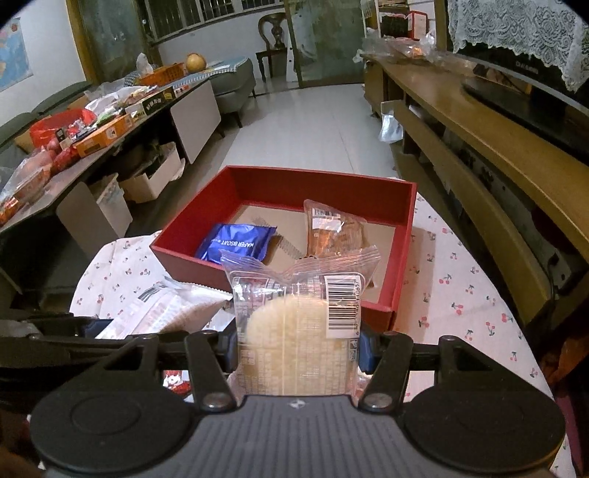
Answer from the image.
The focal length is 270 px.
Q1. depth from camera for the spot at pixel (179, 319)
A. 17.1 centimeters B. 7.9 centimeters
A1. A

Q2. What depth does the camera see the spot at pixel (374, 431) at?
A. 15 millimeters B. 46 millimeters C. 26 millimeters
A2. B

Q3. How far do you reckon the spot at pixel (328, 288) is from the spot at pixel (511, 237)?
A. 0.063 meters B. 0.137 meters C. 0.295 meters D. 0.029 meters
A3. C

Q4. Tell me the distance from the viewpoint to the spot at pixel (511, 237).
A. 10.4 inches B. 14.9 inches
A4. A

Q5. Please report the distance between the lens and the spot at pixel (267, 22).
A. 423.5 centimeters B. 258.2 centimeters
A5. B

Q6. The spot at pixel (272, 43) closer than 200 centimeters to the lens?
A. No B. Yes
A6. A

